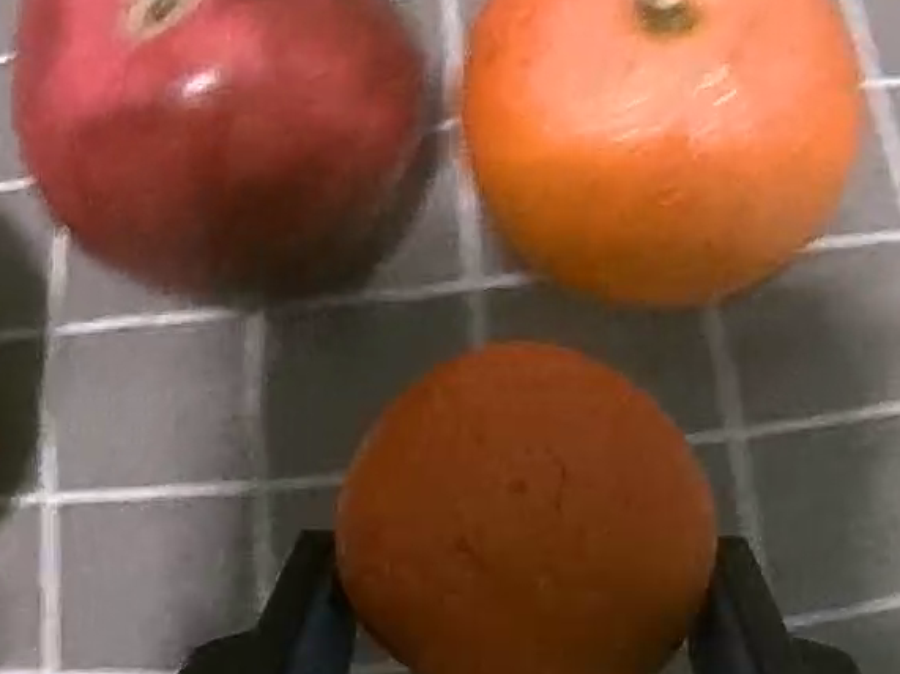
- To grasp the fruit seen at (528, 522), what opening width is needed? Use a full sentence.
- The estimated width of the fruit seen at (528, 522) is 4.0 cm.
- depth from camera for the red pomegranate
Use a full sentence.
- The depth of the red pomegranate is 12.3 cm.
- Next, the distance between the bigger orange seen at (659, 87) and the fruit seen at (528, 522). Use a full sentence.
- In the real scene, the bigger orange seen at (659, 87) and the fruit seen at (528, 522) are separated by 6.1 cm, point to point.
